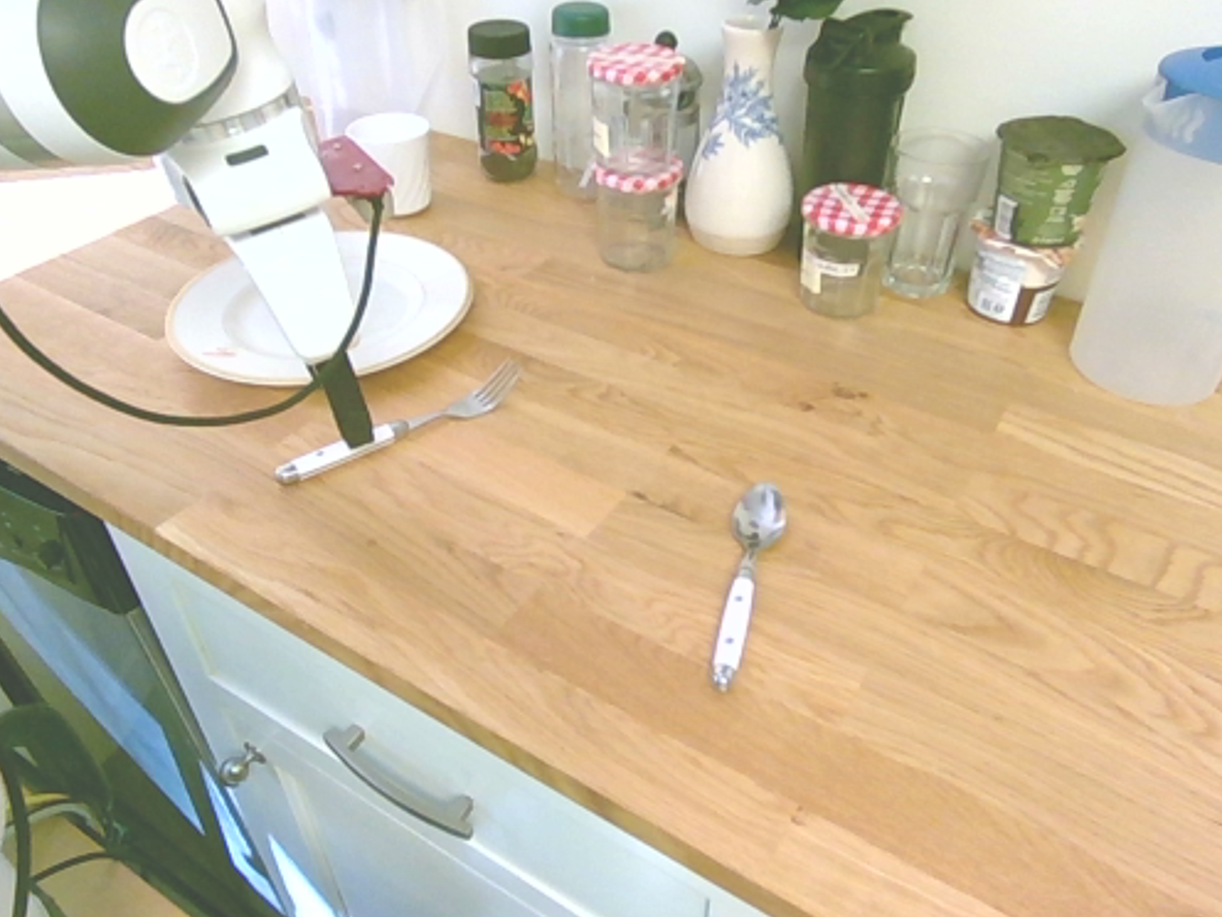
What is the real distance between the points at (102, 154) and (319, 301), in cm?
12.3
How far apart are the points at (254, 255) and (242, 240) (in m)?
0.010
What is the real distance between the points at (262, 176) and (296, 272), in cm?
5.0
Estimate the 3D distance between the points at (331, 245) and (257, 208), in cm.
4.0
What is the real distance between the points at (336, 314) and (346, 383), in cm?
8.0
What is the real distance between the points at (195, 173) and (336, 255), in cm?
8.0
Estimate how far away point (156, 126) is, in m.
0.428
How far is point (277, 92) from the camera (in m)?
0.530
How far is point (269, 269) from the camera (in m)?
0.505
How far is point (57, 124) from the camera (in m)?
0.415
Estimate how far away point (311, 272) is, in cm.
51.3
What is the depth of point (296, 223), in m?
0.510
